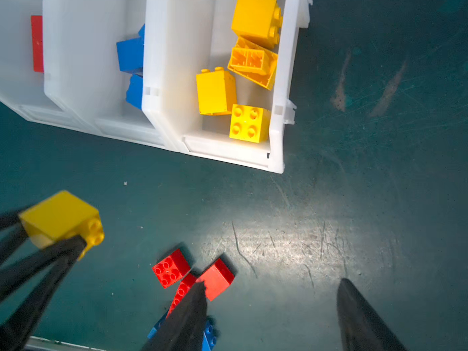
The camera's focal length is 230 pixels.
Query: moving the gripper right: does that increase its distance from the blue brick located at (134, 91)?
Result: yes
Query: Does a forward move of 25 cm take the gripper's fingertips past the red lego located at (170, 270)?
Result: yes
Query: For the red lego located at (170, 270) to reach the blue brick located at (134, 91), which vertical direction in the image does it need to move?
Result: up
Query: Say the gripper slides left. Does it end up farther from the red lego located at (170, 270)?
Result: no
